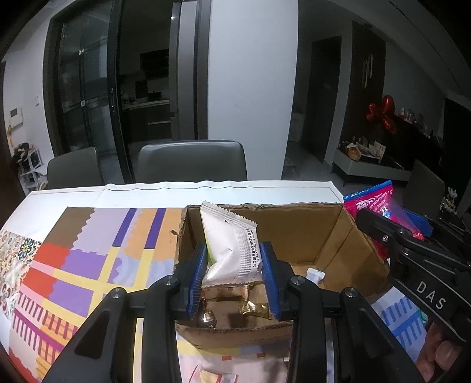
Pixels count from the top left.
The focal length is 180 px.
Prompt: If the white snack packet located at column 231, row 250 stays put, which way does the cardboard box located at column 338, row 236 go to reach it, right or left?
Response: Left.

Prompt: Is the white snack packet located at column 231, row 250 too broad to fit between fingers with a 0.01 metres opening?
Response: Yes.

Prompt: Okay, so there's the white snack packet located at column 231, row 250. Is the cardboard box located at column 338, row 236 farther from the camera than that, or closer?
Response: Farther.

